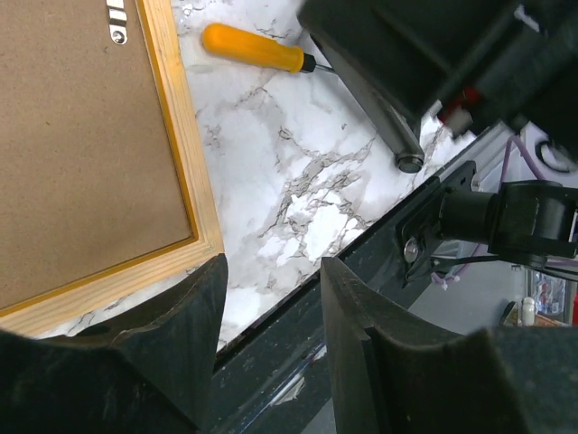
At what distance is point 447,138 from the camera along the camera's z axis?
0.449 meters

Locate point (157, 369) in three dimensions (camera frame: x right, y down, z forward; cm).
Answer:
(-2.7, 3.0, 7.1)

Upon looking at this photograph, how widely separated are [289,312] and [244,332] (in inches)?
1.84

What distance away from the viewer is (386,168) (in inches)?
14.45

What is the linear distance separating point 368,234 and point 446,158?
6.96 inches

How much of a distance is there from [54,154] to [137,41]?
7.1 centimetres

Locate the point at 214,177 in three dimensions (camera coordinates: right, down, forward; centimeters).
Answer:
(-5.1, -2.9, 23.5)

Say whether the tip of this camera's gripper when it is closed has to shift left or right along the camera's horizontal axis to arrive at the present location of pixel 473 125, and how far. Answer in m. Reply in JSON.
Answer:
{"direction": "right", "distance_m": 0.079}

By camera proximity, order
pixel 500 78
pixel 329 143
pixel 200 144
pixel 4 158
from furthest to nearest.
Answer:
pixel 329 143
pixel 200 144
pixel 4 158
pixel 500 78

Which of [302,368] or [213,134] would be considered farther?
[302,368]

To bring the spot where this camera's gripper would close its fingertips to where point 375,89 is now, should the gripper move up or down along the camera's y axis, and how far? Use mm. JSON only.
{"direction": "up", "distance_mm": 77}

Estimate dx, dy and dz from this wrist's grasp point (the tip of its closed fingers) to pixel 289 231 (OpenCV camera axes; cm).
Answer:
(0.5, -1.0, 13.9)

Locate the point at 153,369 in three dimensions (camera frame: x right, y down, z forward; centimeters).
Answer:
(-2.7, 2.9, 6.9)

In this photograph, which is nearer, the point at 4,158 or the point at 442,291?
the point at 4,158

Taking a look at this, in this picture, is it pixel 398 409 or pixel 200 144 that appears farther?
pixel 200 144

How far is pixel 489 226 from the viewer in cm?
38.8

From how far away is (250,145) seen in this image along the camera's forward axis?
0.250 meters

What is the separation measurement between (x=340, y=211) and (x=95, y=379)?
0.289m

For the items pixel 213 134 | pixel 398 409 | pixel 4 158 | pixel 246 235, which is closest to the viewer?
pixel 398 409

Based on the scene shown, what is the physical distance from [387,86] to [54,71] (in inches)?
5.94

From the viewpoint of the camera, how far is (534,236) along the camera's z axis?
33.9cm

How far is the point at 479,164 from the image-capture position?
1.713 feet

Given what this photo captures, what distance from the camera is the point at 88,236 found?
0.179m

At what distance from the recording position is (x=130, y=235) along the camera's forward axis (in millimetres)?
193

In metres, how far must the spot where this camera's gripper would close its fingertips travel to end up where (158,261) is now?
0.086

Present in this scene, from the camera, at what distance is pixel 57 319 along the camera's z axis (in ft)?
0.561
